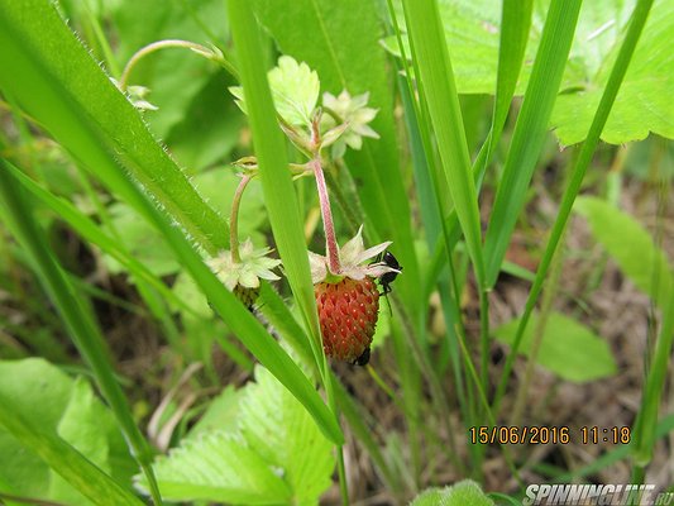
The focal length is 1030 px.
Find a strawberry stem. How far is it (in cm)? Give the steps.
Pixel: (324, 196)
Edges: (315, 113), (335, 273)
Size in pixels = √((335 - 315)² + (273 - 113)²) = 161 px
Actual size ≈ 2.5 cm
Distance = focal length · actual size / size in pixels = 1030 · 2.5 / 161 = 16.0 cm
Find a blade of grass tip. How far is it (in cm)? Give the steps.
Pixel: (232, 310)
Edges: (103, 158), (343, 439)
Size in pixels = √((343 - 103)² + (439 - 158)²) = 370 px
Actual size ≈ 5.1 cm
Distance = focal length · actual size / size in pixels = 1030 · 5.1 / 370 = 14.2 cm
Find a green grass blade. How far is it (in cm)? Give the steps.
Pixel: (654, 391)
Edges: (637, 471), (673, 294)
Size in pixels = √((673 - 637)² + (471 - 294)²) = 181 px
Actual size ≈ 2.8 cm
Distance = focal length · actual size / size in pixels = 1030 · 2.8 / 181 = 15.9 cm
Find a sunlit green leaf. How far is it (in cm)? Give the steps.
Pixel: (565, 348)
Edges: (502, 325), (616, 367)
Size in pixels = √((616 - 502)² + (367 - 325)²) = 121 px
Actual size ≈ 3.0 cm
Distance = focal length · actual size / size in pixels = 1030 · 3.0 / 121 = 25.5 cm
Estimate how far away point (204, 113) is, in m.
0.292
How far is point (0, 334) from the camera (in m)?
0.273
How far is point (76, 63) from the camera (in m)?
0.144
